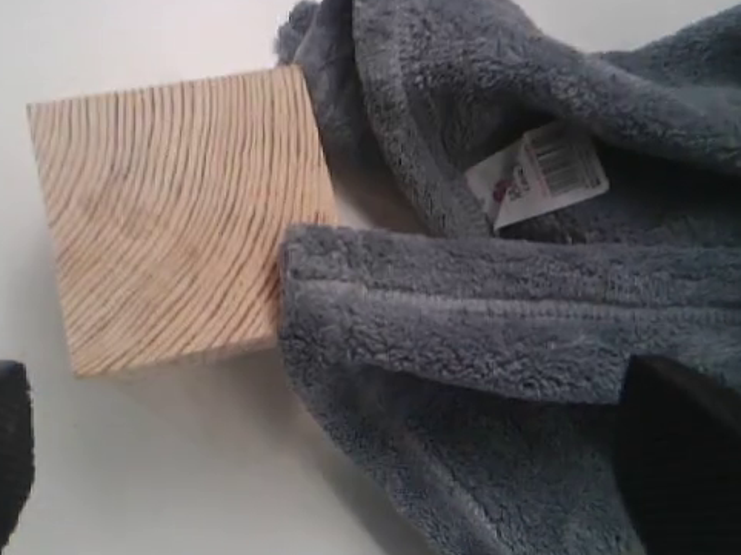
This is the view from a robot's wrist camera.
**Question:** If the jaws kept going straight ahead, would they pass within 30 mm of the towel at <554, 322>? (yes/no)
**Answer:** no

**Question:** How far must I push the gripper forward so the fingertips line up with the wooden cube at <177, 214>? Tell me briefly.
**Answer:** 100 mm ahead.

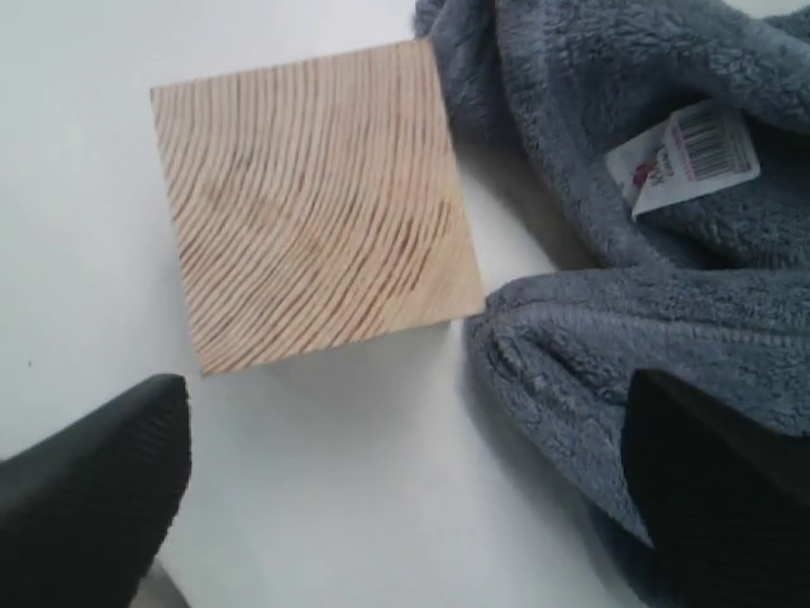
**Question:** If the jaws kept going straight ahead, would they pass within 50 mm of the cube at <315, 203>? (yes/no)
**Answer:** yes

**Question:** How far must I push the gripper forward so the fingertips line up with the cube at <315, 203>? Tell me briefly.
**Answer:** 66 mm ahead.

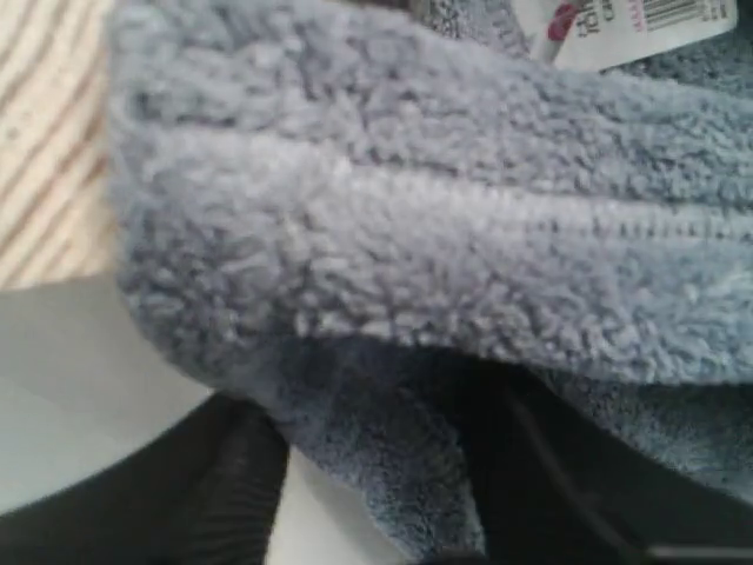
**Question:** How far must I push the gripper forward so the fingertips line up with the white label at <635, 24>? Tell me briefly.
**Answer:** 38 mm ahead.

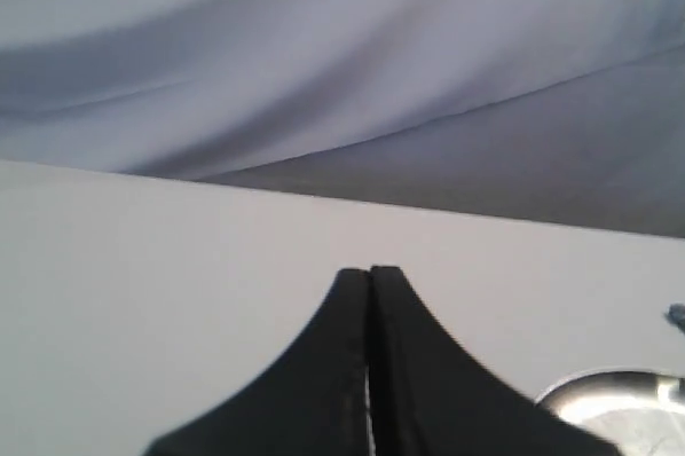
**Question:** How far must I push the gripper forward so the fingertips line up with the plate at <643, 417>? Tell me briefly.
**Answer:** 223 mm ahead.

